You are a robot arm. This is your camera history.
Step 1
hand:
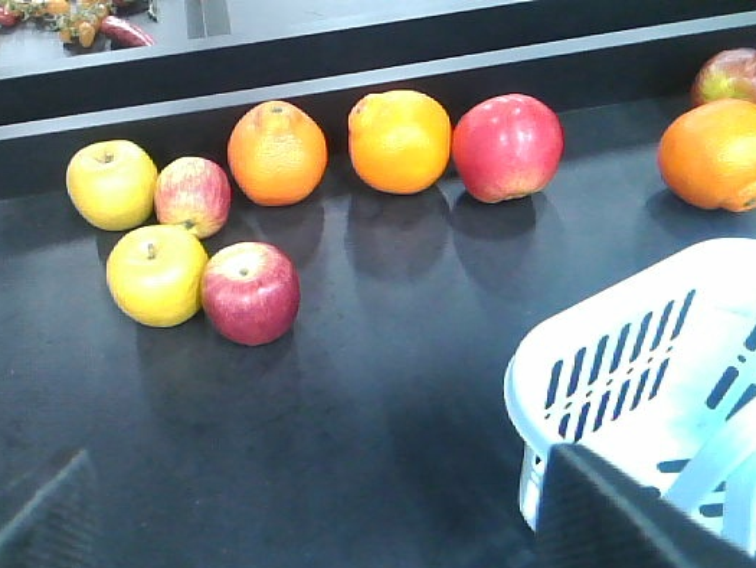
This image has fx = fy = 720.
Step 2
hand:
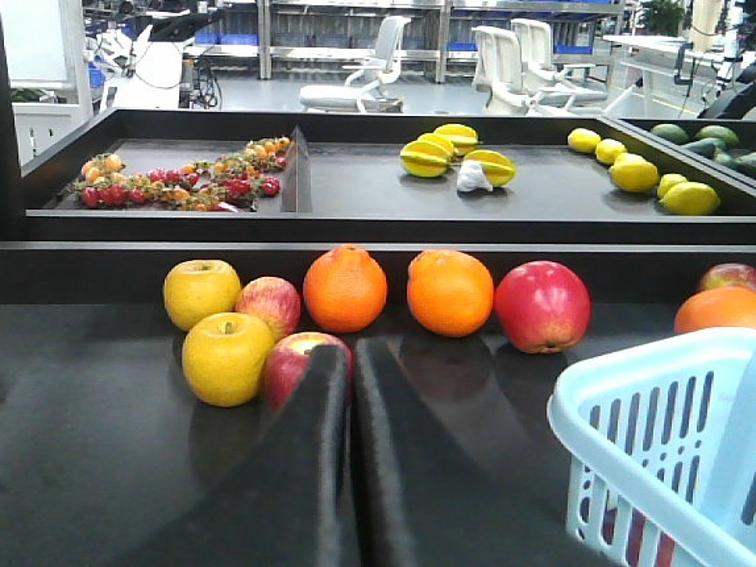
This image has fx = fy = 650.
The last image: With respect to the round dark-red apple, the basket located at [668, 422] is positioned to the right in the frame.
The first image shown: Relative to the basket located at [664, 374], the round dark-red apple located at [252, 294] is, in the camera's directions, 278 millimetres left, 54 millimetres up and 51 millimetres forward.
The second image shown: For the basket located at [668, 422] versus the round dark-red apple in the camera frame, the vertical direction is down.
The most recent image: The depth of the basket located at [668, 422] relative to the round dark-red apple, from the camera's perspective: closer.
